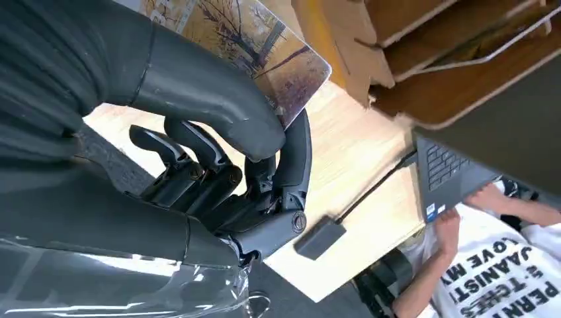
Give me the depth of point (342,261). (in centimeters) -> 52.7 cm.
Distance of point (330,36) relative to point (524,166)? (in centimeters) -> 21.3 cm.
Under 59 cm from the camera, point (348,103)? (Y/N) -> Y.
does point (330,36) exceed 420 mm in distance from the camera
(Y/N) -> N.
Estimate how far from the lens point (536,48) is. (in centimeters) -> 17.5 cm.
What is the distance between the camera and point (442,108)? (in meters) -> 0.172 m.
